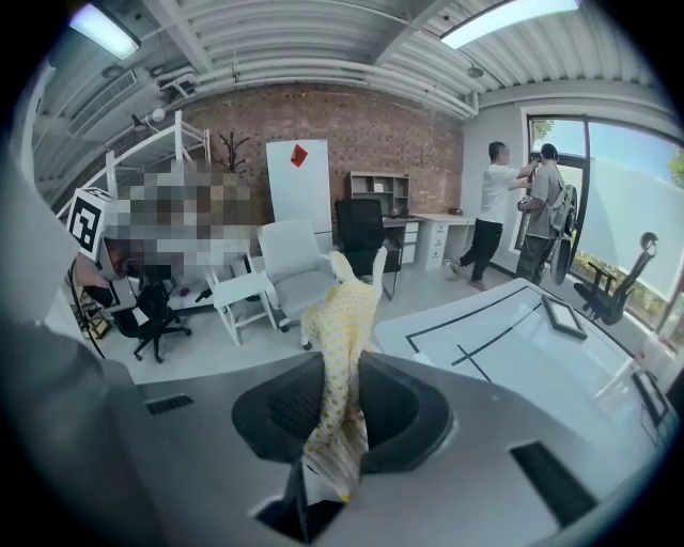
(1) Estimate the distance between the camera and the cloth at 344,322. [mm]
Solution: 98mm
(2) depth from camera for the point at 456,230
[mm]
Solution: 2276mm
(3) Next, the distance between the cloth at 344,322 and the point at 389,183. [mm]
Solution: 2411mm
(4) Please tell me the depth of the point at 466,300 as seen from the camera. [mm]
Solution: 331mm
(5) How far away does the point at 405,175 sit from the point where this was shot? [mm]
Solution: 1985mm
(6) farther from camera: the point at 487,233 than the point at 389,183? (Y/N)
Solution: N
